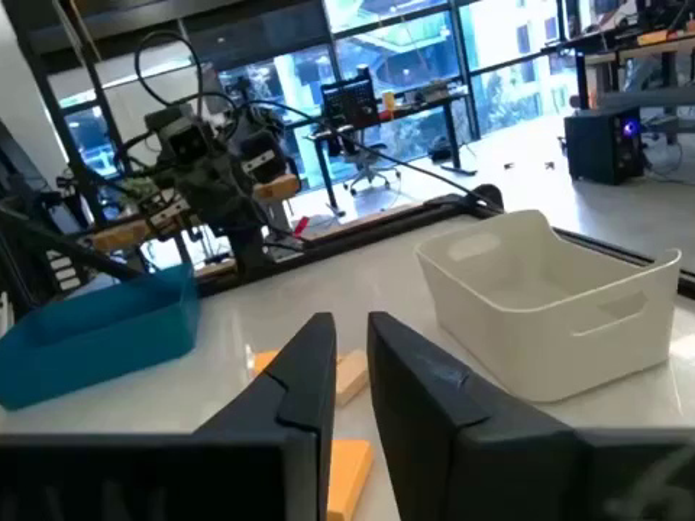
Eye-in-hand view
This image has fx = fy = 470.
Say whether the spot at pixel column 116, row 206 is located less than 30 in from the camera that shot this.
No.
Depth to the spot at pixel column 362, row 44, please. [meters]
4.20 m.
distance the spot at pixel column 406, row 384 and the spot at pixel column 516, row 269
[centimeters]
46 cm.
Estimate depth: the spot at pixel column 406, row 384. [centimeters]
8 cm.
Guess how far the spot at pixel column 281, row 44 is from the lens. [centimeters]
410 cm.
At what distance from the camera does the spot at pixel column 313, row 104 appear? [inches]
168 in.
